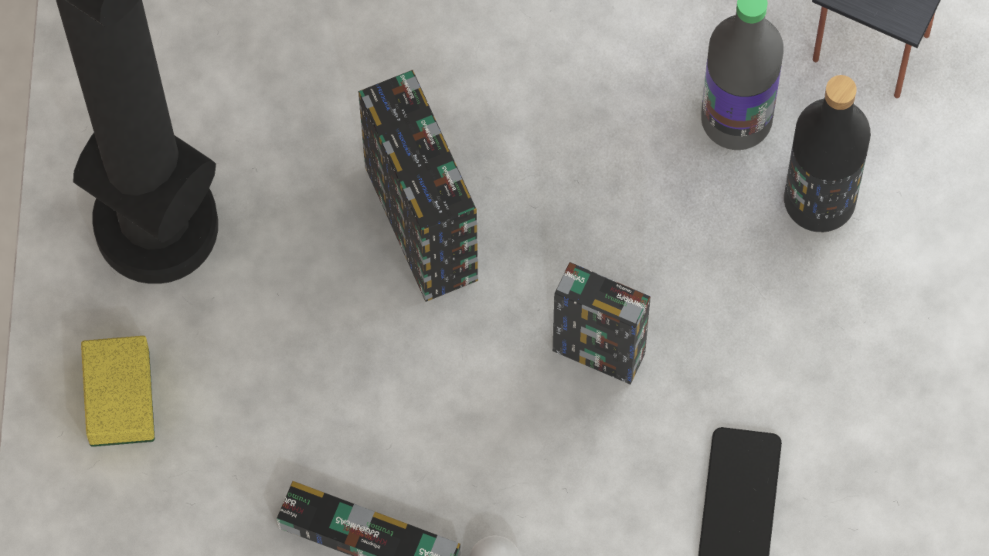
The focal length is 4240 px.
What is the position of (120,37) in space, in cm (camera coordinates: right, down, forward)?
(-34.0, -21.9, 385.5)

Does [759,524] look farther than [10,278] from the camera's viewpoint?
No

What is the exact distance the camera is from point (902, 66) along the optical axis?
173.02 inches

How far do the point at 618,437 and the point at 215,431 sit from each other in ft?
1.359

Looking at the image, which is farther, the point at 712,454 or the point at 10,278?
the point at 10,278

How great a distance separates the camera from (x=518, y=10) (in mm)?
4511

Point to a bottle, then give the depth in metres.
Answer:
(827, 159), 4.242 metres

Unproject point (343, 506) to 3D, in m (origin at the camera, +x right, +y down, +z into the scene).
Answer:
(-0.153, 0.231, 4.286)

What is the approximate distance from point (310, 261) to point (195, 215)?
0.424 ft

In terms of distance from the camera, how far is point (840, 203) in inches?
171.37

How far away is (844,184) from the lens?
14.120 ft

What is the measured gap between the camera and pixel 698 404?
4.362 m

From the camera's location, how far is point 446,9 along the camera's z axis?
4.512m

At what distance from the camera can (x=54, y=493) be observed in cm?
433.2

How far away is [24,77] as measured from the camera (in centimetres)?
551.4

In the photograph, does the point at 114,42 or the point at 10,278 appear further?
the point at 10,278

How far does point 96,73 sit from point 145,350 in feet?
1.607

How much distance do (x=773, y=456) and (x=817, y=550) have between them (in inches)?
4.22
